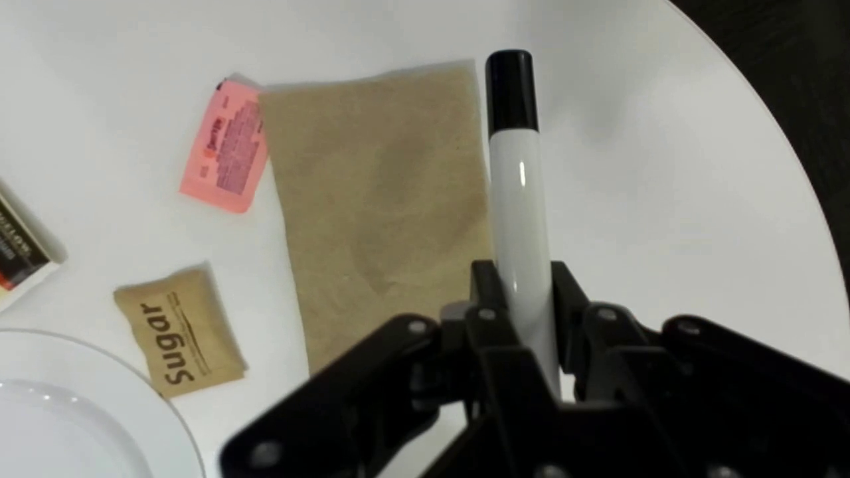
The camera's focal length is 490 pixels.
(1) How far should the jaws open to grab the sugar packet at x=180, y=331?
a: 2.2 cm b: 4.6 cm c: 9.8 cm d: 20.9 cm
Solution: b
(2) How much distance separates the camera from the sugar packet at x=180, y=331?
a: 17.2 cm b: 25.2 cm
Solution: b
